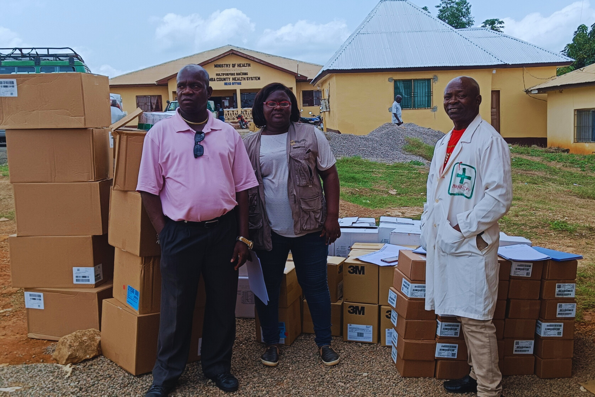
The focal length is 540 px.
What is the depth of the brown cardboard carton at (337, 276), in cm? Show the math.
Opposite edges: (336, 256), (333, 302)
Actual size ≈ 35.8 cm
Apparent size = √((336 − 333)² + (302 − 256)²) = 46 px
Distance from the camera = focal length × actual size ÷ apparent size = 540 × 35.8 ÷ 46 = 420.3 cm
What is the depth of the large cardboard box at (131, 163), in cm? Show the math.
Opposite edges: (130, 127), (118, 190)
Actual size ≈ 39.7 cm
Apparent size = √((130 − 118)² + (190 − 127)²) = 64 px
Distance from the camera = focal length × actual size ÷ apparent size = 540 × 39.7 ÷ 64 = 335.0 cm
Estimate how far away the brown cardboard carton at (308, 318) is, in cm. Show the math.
Opposite edges: (302, 317), (341, 317)
Actual size ≈ 30.5 cm
Apparent size = 341 − 302 = 39 px
Distance from the camera = focal length × actual size ÷ apparent size = 540 × 30.5 ÷ 39 = 422.3 cm
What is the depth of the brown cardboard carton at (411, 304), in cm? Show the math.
Opposite edges: (387, 298), (435, 316)
Actual size ≈ 32.8 cm
Apparent size = √((435 − 387)² + (316 − 298)²) = 51 px
Distance from the camera = focal length × actual size ÷ apparent size = 540 × 32.8 ÷ 51 = 347.3 cm
